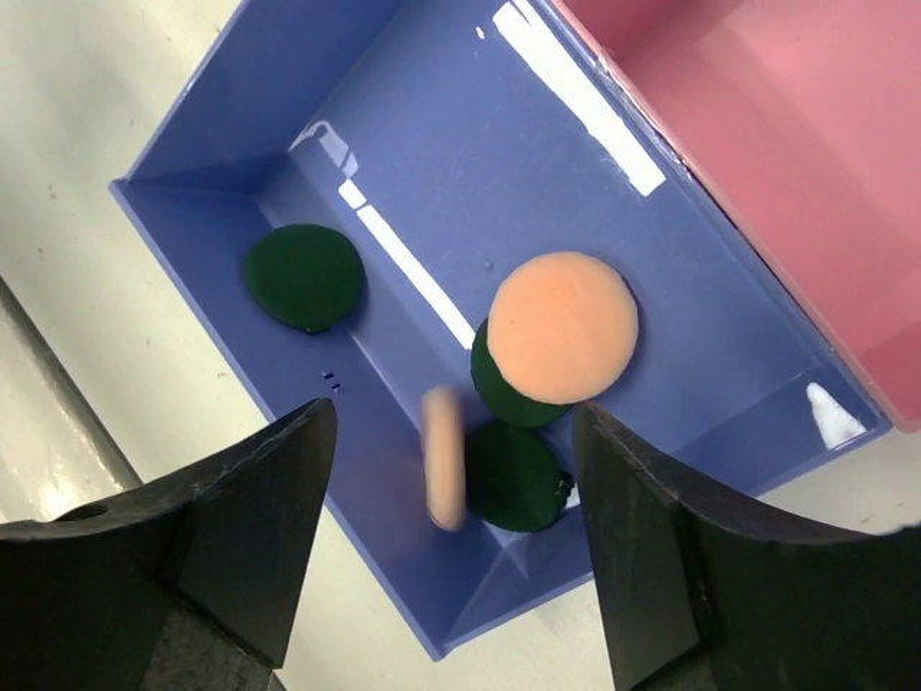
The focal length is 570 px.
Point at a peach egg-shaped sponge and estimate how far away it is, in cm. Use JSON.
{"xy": [564, 323], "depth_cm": 21.6}
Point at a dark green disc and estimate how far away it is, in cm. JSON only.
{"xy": [302, 272], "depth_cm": 25.3}
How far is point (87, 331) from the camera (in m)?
0.356
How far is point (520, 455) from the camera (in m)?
0.246
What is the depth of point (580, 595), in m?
0.259
